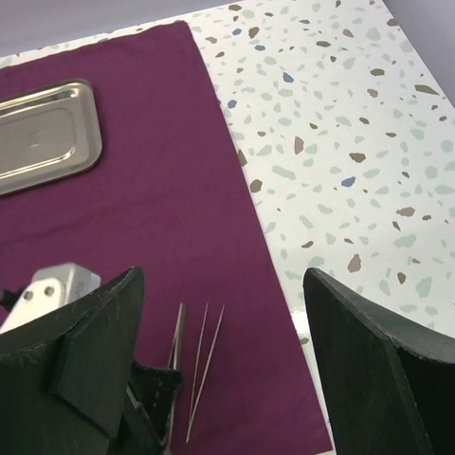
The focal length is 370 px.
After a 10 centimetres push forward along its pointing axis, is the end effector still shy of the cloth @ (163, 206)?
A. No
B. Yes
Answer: B
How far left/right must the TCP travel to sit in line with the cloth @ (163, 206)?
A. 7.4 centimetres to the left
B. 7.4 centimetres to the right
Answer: A
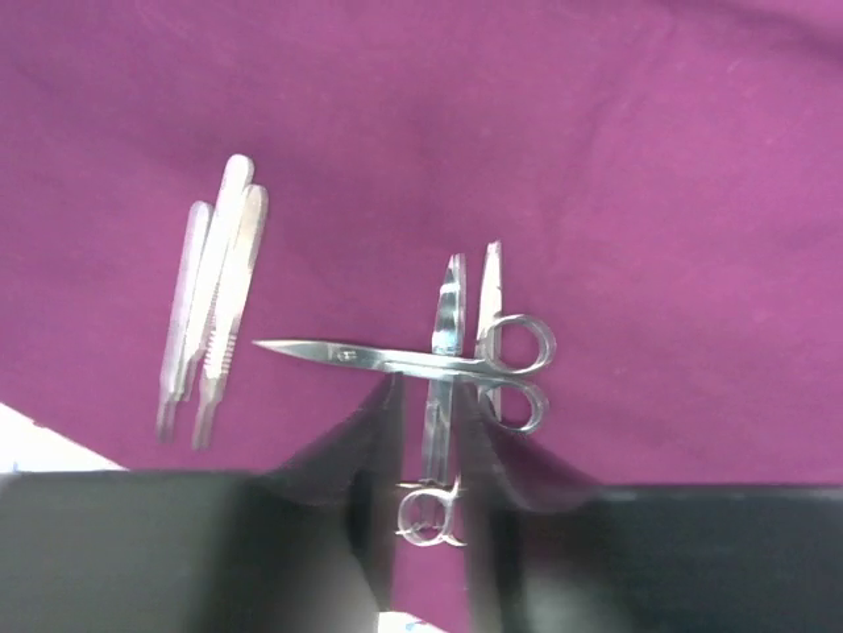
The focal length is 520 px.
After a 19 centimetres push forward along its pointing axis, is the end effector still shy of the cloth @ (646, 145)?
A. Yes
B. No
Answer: B
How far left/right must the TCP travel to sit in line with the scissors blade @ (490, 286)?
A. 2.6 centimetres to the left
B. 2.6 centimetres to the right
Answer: B
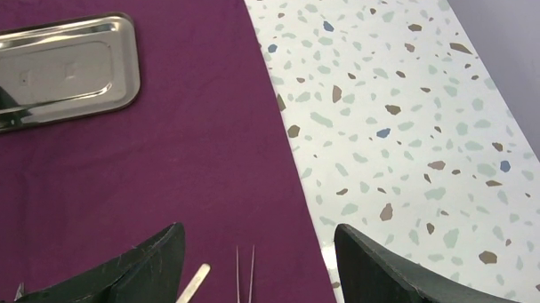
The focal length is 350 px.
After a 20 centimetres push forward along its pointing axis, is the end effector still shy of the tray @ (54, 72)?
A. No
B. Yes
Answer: B
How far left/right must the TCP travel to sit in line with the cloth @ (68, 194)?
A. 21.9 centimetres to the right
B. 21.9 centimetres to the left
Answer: B
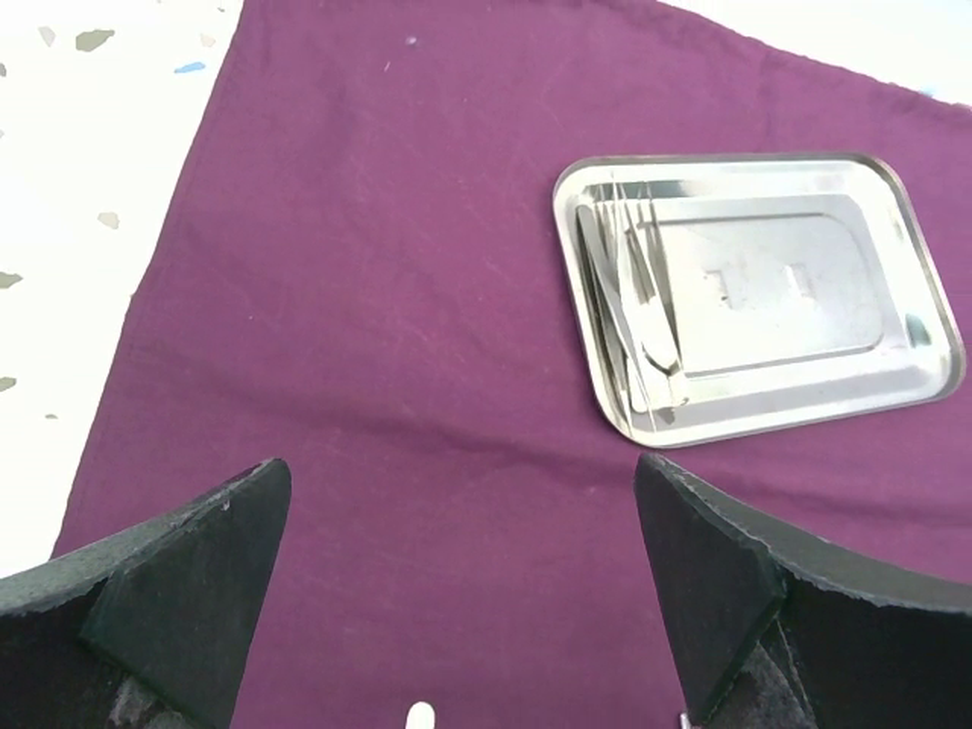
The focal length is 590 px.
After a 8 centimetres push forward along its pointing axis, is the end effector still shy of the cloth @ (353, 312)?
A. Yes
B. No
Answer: A
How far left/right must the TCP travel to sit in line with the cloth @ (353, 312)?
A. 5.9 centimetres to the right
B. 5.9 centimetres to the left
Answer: B
